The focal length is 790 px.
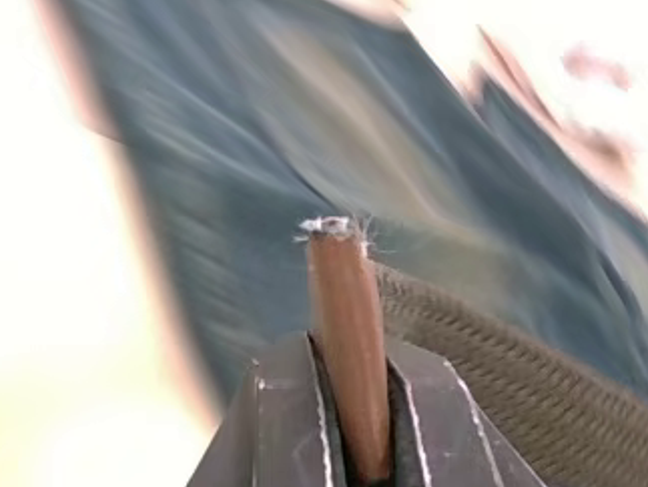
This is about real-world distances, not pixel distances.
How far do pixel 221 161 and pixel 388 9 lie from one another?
0.313 m

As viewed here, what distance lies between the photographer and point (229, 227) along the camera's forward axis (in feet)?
0.737

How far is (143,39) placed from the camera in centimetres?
26.7

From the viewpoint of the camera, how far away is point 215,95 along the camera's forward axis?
0.914ft

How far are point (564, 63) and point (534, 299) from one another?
0.360 metres

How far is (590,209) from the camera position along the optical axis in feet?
1.747

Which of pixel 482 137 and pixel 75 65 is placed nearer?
pixel 75 65

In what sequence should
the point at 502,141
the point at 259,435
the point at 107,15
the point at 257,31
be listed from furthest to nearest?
the point at 502,141
the point at 257,31
the point at 107,15
the point at 259,435

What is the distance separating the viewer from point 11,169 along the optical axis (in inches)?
7.49

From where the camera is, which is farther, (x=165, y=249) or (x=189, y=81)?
(x=189, y=81)

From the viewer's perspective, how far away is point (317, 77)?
362mm

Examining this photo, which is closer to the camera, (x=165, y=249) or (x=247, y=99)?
(x=165, y=249)

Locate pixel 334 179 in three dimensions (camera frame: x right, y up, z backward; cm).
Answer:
(0.3, 2.4, -30.4)

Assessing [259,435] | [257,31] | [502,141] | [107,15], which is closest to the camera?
[259,435]

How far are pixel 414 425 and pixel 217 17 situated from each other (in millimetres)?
283

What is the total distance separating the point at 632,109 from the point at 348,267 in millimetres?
667

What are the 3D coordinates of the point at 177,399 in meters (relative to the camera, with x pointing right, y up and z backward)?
(-0.034, -0.036, -0.179)

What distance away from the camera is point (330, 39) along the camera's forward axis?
401 millimetres

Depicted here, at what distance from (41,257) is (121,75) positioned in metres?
0.085

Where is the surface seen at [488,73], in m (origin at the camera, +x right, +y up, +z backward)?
(0.118, 0.122, -0.594)

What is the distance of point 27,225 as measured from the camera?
18.2cm

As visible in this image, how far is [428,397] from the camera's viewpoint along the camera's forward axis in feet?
0.253

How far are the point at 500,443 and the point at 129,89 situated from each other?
0.638ft
